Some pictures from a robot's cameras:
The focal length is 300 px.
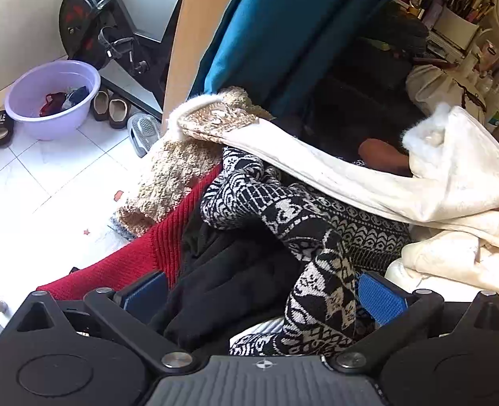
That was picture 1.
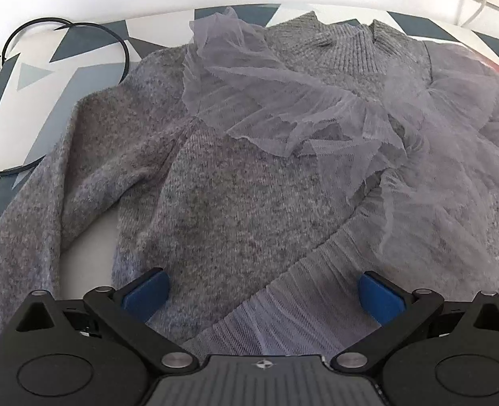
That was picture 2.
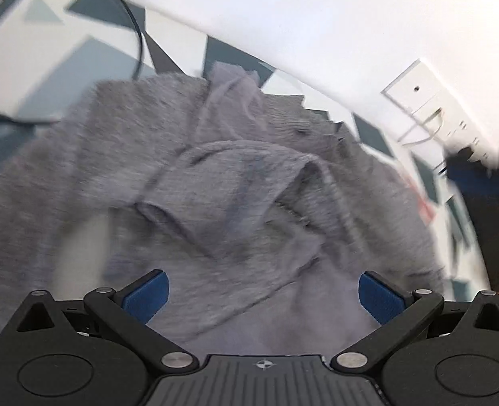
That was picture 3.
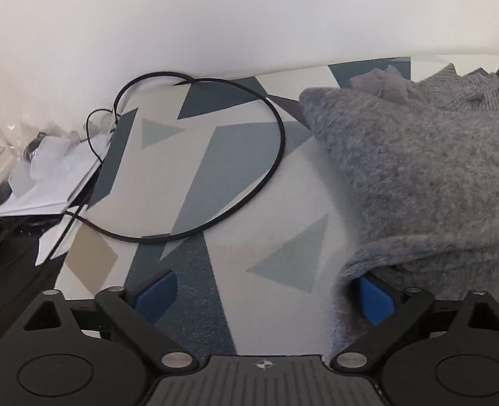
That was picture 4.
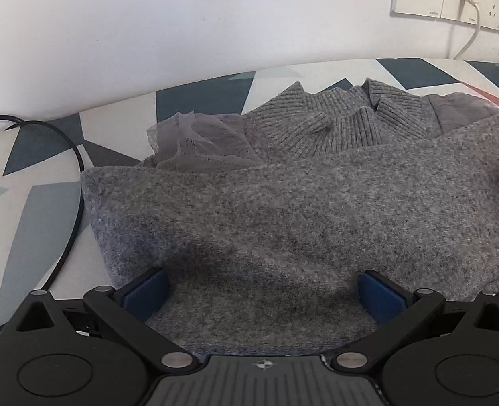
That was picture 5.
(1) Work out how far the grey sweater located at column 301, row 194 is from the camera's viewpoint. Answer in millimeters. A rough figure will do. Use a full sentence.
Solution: Along the camera's viewing axis, the grey sweater located at column 301, row 194 is 177 mm out.
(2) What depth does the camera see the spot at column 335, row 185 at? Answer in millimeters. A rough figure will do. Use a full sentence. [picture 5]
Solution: The range from the camera to the spot at column 335, row 185 is 180 mm.
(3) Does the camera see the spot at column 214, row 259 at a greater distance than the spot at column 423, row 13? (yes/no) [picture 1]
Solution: no
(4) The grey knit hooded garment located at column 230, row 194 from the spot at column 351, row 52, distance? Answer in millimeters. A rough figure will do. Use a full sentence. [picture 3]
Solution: As the crow flies, the grey knit hooded garment located at column 230, row 194 to the spot at column 351, row 52 is 332 mm.
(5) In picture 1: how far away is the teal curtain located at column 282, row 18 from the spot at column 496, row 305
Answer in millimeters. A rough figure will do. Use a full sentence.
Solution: Measured point to point, the spot at column 496, row 305 and the teal curtain located at column 282, row 18 are 457 mm apart.
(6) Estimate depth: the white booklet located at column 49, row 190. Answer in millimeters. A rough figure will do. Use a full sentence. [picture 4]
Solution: The estimated depth of the white booklet located at column 49, row 190 from the camera is 341 mm.
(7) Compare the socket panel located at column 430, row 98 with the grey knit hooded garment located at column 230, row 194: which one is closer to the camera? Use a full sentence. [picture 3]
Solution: Between the socket panel located at column 430, row 98 and the grey knit hooded garment located at column 230, row 194, the one closer to the camera is the grey knit hooded garment.
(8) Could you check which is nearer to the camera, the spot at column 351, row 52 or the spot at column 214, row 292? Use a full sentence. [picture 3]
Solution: Measured from the camera, the closer of the spot at column 351, row 52 and the spot at column 214, row 292 is the spot at column 214, row 292.
